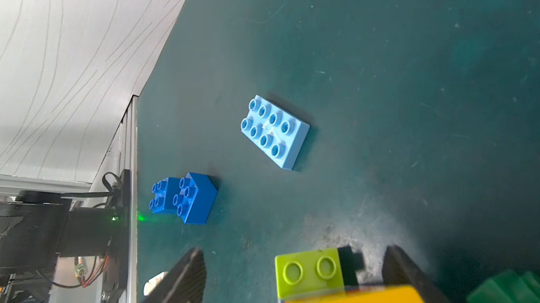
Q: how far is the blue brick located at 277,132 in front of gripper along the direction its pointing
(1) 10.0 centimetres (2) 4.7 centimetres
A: 1
